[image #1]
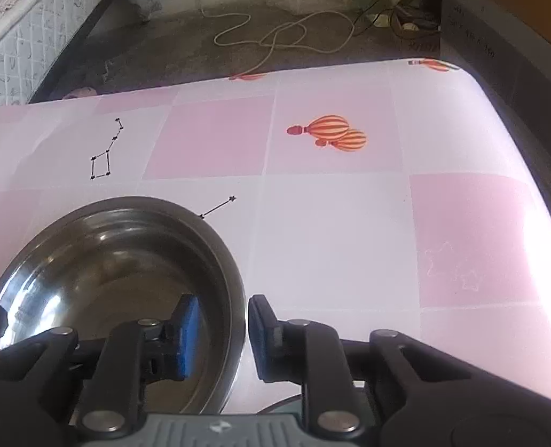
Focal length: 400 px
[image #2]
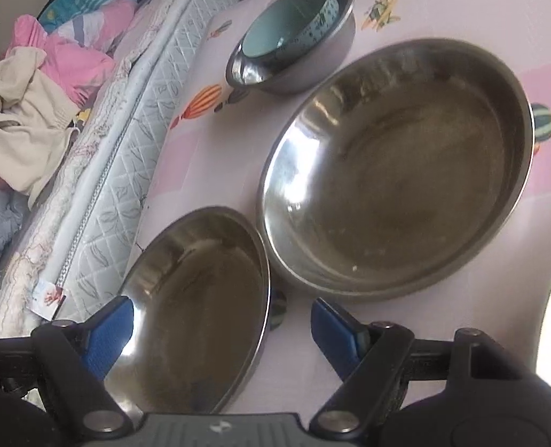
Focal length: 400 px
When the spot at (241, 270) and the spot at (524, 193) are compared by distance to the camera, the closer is the spot at (524, 193).
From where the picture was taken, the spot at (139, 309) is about 0.355 meters away.
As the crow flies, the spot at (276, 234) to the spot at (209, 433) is 0.221 meters.
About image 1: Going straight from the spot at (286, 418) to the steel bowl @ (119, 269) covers 0.164 meters.
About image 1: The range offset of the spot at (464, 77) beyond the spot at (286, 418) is 0.263 meters.
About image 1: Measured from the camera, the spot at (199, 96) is 0.360 meters away.
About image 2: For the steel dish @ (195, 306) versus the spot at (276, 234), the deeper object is the steel dish @ (195, 306).
